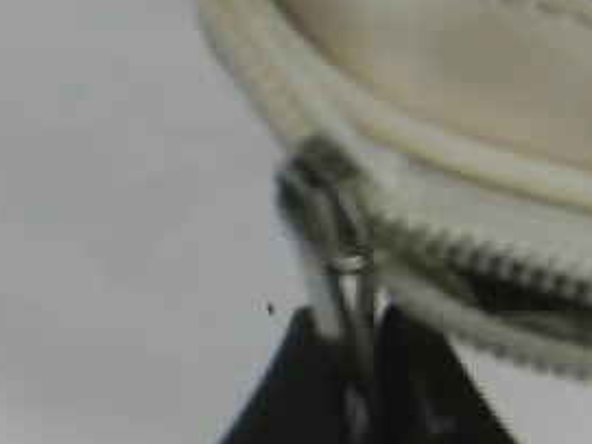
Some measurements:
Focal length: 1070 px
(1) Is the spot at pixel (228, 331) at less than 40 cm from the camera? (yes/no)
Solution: Yes
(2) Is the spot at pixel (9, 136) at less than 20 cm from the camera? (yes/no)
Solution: No
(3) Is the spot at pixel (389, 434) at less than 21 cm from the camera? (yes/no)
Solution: Yes
